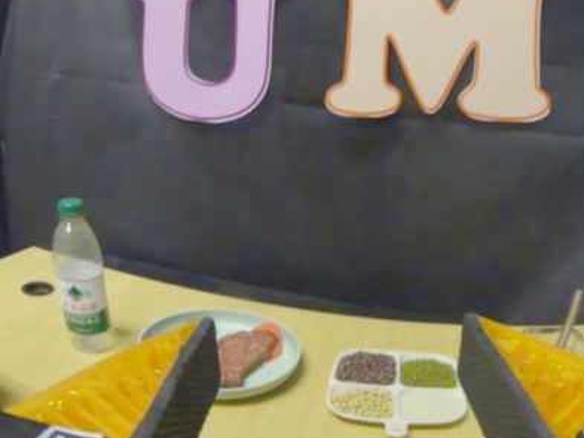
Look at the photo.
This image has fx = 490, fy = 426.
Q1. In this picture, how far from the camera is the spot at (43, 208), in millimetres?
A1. 958 mm

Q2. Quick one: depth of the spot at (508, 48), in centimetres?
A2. 59.6 cm

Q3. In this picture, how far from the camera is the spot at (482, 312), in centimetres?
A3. 75.4 cm

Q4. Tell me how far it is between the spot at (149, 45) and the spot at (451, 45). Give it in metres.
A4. 0.506 m

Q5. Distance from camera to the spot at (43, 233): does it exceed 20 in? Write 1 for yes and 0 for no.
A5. 1

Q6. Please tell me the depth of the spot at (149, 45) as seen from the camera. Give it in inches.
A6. 30.3 in

